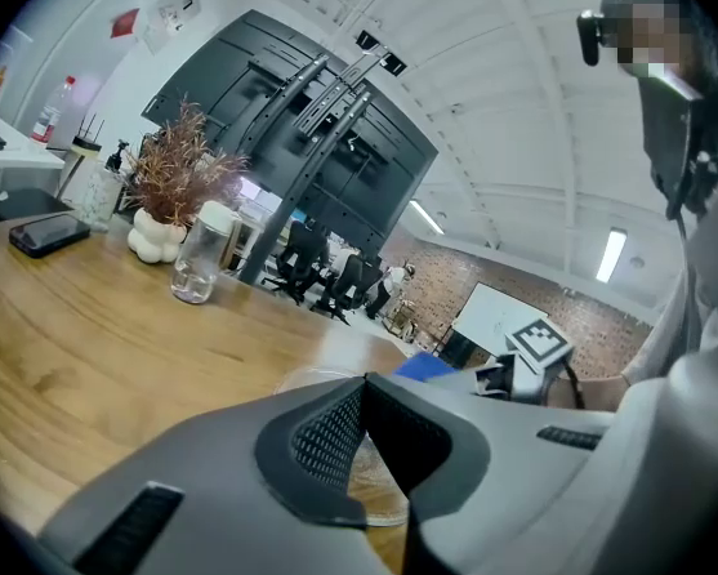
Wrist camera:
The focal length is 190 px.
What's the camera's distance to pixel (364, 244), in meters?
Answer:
Maybe 0.822 meters.
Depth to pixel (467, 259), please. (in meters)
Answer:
Its depth is about 3.797 meters.
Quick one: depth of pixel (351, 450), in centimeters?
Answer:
Somewhere near 8.7 centimeters.
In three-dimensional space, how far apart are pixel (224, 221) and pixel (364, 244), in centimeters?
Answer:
62.1 centimeters
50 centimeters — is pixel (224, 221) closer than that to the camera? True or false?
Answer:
true
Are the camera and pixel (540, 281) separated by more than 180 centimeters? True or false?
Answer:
true
